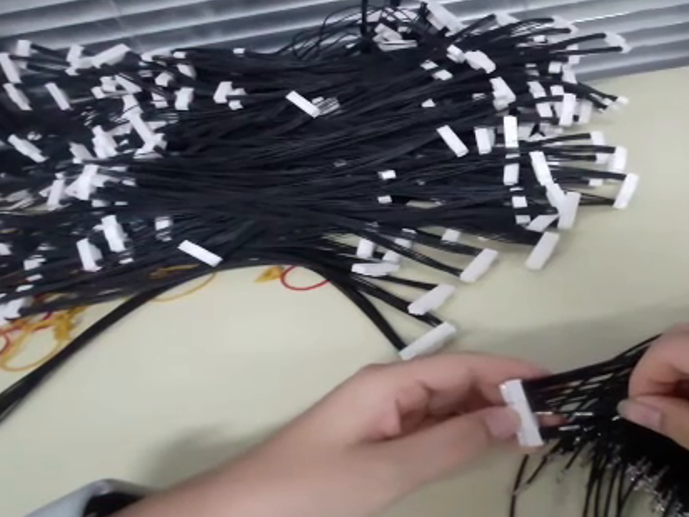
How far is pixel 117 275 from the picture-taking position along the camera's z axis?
0.398 m

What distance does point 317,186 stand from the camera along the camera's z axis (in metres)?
0.378

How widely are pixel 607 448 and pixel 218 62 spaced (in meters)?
0.448

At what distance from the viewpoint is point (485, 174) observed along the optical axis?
33.6 centimetres

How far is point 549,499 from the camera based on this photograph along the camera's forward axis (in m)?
0.188

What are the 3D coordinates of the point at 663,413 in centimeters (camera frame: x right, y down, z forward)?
(10.6, 6.9, 15.8)

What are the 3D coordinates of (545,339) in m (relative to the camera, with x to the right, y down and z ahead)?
(0.099, 0.053, 0.243)

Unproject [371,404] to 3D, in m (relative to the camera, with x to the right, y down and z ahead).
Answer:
(0.011, 0.067, 0.187)

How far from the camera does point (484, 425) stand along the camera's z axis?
0.181m

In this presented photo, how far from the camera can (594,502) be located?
179mm

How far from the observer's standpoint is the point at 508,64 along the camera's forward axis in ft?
1.306

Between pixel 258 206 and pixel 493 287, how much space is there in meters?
0.185

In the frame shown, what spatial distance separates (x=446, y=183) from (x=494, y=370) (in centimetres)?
19.9

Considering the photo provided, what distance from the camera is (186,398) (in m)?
0.290

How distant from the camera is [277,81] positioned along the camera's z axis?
1.397 ft
